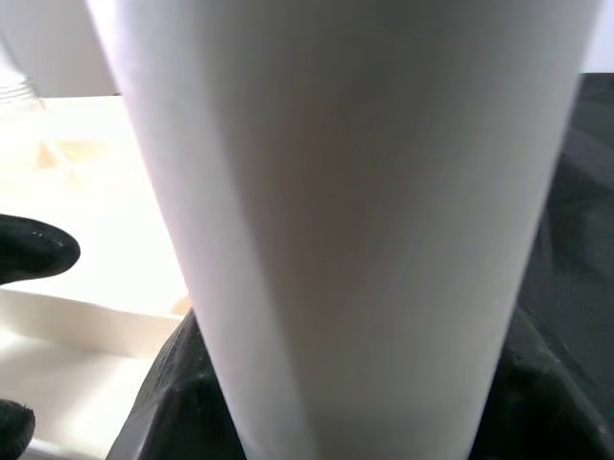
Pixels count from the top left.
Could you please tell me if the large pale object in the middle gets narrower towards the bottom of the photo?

Yes, it gets narrower towards the bottom.

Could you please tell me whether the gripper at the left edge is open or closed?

It looks open.

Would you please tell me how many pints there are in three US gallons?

There are 24 US pints in three US gallons.

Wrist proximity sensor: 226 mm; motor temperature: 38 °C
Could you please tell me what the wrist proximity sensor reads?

226 mm

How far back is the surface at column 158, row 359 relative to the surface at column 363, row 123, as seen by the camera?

2.1 centimeters

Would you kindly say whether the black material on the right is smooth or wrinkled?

It is wrinkled.

